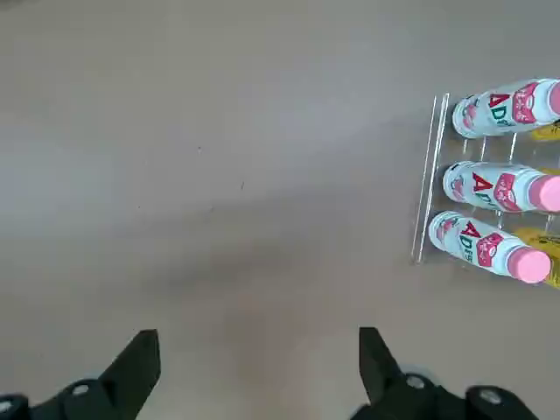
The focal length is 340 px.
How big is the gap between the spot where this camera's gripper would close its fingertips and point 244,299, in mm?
495

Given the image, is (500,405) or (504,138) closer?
(500,405)

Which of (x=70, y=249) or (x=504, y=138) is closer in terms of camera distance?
(x=504, y=138)

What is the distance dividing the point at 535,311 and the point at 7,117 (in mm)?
1016

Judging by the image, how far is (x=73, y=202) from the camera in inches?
24.18

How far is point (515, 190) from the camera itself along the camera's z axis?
402 mm

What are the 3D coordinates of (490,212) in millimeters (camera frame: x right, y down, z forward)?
(361, 1, 580)

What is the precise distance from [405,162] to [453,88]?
14.3 cm

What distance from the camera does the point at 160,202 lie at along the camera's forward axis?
24.00 inches

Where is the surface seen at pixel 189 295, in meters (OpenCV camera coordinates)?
(-0.172, 0.158, 0.636)

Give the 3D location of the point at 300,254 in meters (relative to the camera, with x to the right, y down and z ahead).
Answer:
(0.035, 0.078, 0.618)

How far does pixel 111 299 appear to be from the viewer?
25.25 inches

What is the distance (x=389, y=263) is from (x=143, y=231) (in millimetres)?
452

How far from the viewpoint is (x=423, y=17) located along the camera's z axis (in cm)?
54.9

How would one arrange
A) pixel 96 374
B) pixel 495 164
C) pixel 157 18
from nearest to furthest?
pixel 495 164
pixel 157 18
pixel 96 374

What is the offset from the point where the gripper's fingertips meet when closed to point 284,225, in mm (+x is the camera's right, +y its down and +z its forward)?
(15, -30, 454)

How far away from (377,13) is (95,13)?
18.43 inches

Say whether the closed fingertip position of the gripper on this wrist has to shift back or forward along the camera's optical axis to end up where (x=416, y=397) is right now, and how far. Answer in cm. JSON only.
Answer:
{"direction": "back", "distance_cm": 6.6}

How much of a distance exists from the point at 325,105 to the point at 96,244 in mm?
486

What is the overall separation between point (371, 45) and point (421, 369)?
0.597 meters

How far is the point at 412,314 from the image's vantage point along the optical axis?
62.9 centimetres

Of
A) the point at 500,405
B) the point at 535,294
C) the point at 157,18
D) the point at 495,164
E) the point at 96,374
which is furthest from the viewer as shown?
the point at 96,374

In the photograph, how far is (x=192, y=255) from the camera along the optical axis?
0.624 meters

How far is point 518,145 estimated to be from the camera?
0.574 meters

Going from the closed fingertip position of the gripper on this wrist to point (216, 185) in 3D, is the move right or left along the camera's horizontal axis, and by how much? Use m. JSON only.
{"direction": "left", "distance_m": 0.106}

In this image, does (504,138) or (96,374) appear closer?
(504,138)

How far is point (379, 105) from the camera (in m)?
0.573
